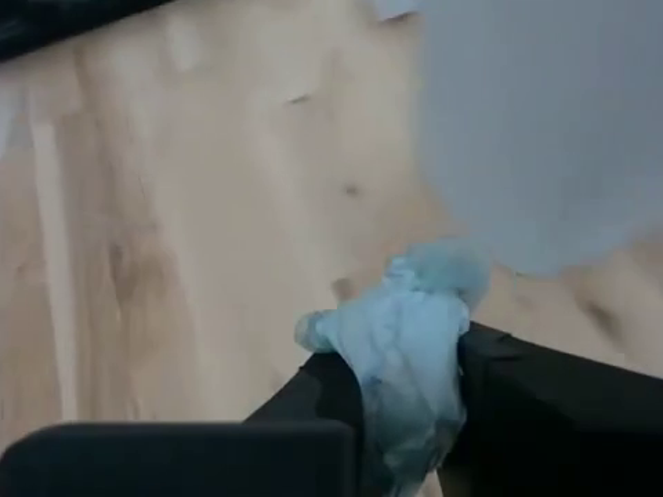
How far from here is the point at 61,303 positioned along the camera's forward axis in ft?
0.985

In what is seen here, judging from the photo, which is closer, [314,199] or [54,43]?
[314,199]

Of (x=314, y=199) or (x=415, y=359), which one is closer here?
(x=415, y=359)

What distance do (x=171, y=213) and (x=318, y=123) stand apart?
5.00 inches

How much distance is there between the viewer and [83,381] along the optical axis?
27.5 centimetres

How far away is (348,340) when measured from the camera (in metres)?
0.085

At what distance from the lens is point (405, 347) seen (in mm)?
85

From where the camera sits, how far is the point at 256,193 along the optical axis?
1.051 ft

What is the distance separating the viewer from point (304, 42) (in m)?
0.382

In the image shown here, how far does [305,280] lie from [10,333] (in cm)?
19.8

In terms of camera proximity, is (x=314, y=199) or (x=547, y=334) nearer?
(x=547, y=334)

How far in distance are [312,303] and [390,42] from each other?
0.232m

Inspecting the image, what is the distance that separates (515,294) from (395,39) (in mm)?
235

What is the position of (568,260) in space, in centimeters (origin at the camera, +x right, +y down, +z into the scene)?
(14.4, 0.7, 26.9)

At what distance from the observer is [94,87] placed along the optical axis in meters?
0.387

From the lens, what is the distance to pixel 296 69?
0.369m

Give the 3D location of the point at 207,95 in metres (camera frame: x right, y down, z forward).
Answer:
(-0.101, -0.125, 0.367)

